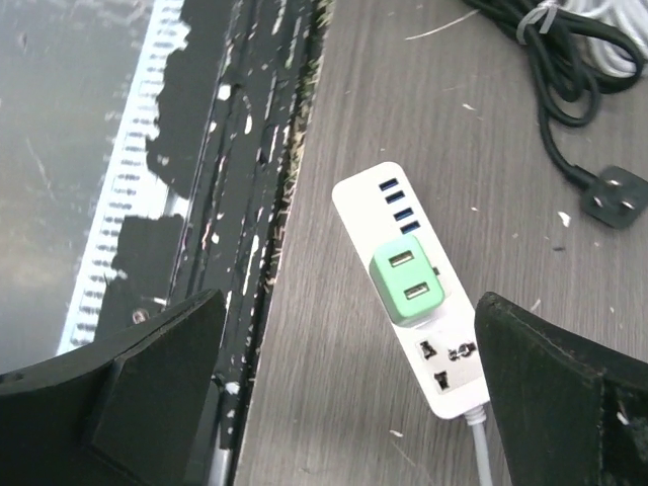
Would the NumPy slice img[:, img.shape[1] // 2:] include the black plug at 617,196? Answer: yes
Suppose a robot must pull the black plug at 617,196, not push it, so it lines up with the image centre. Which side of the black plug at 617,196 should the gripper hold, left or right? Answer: left
